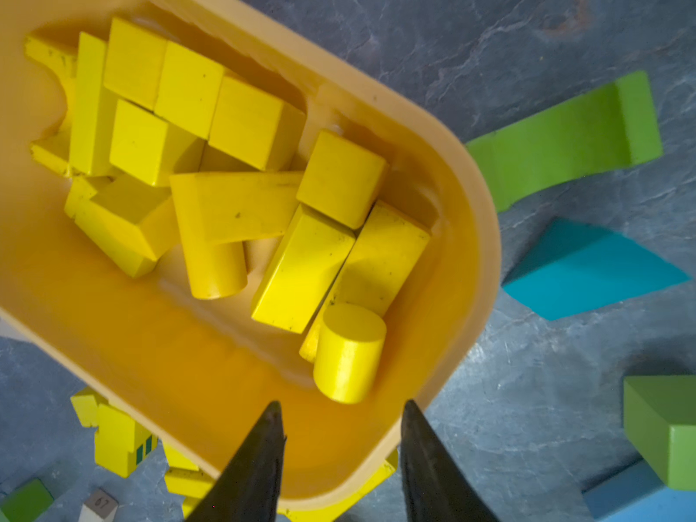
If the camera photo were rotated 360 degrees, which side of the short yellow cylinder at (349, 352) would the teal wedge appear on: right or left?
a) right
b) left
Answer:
a
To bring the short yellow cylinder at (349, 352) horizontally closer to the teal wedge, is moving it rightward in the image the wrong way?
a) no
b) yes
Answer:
a
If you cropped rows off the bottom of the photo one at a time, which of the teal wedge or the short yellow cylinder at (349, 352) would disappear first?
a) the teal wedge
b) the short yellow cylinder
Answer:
b
